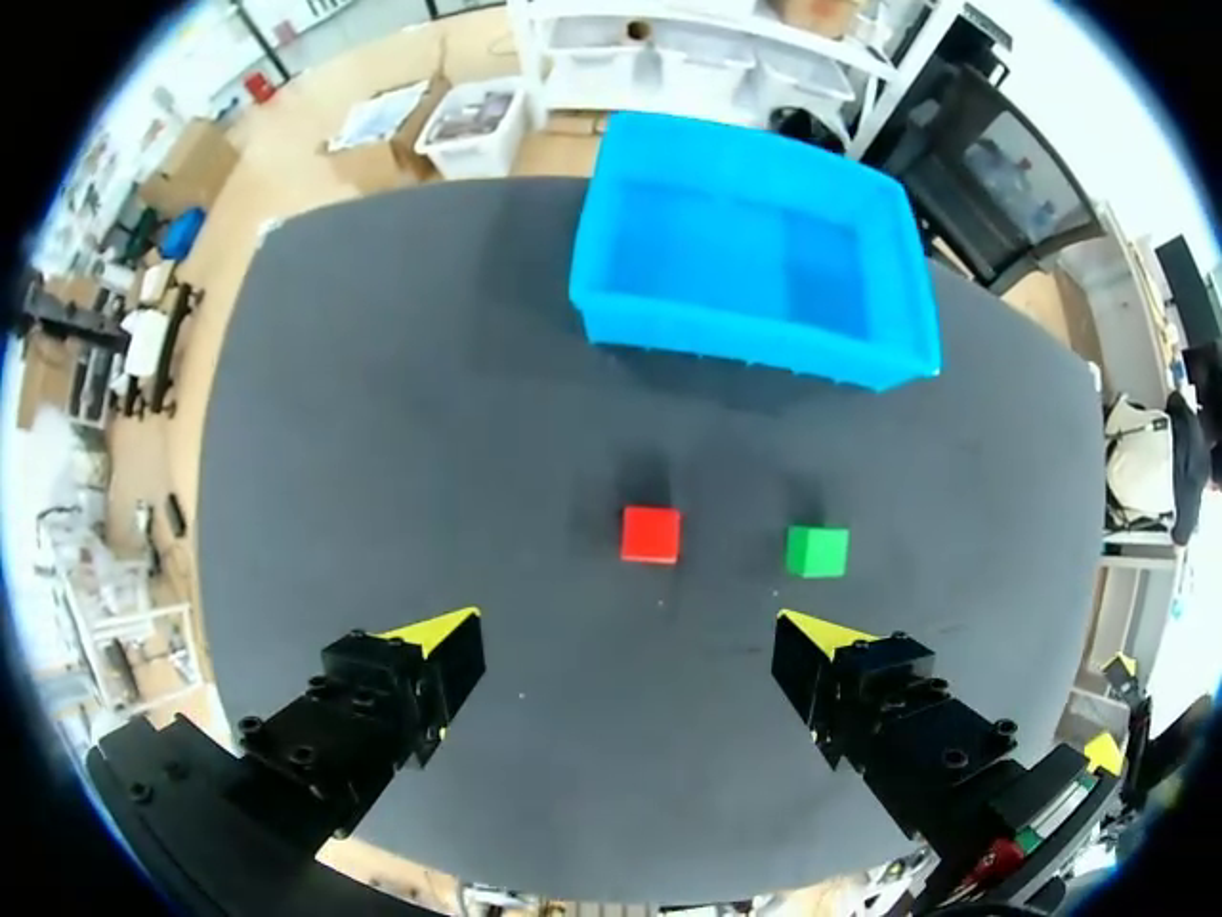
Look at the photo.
Is less or more of the green cube near x=816, y=553 found on the photo's right half than on its left half? more
If the photo were rotated 360 degrees, which side would the green cube near x=816, y=553 end up on, left or right? right
